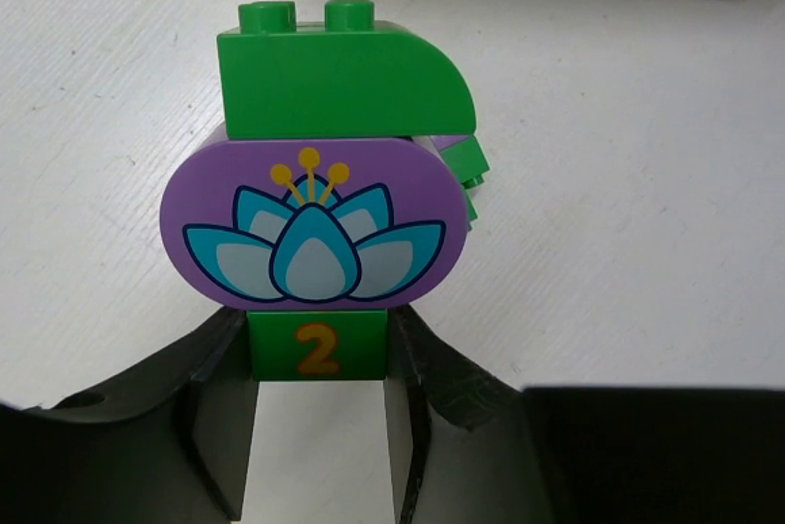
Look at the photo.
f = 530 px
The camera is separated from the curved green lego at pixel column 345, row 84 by 10 centimetres.
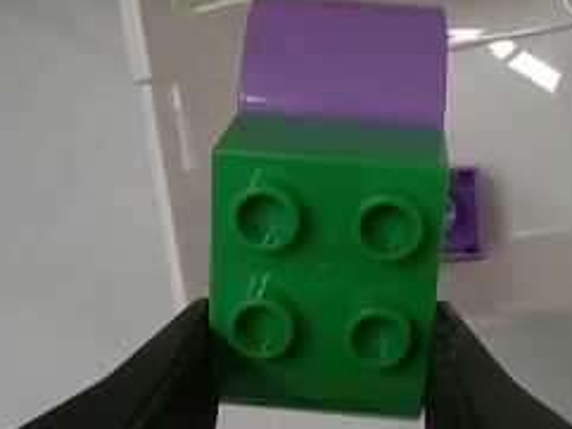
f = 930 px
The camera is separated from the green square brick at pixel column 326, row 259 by 13 centimetres.
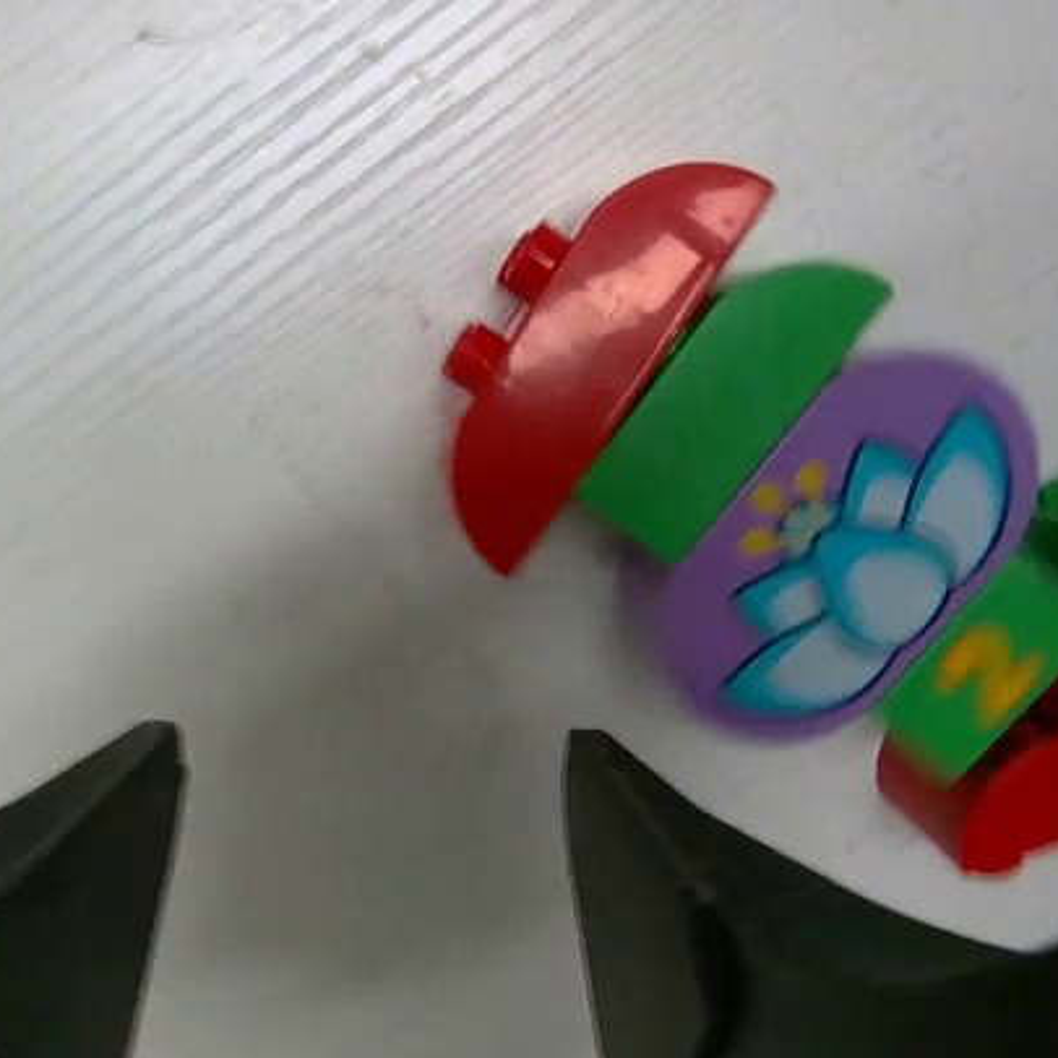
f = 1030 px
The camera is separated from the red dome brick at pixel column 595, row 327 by 14 centimetres.
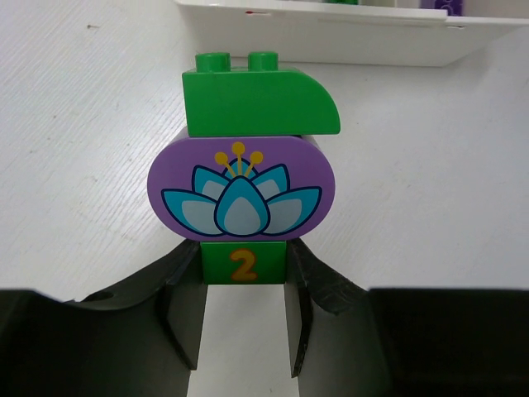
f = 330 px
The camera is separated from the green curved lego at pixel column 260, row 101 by 10 centimetres.
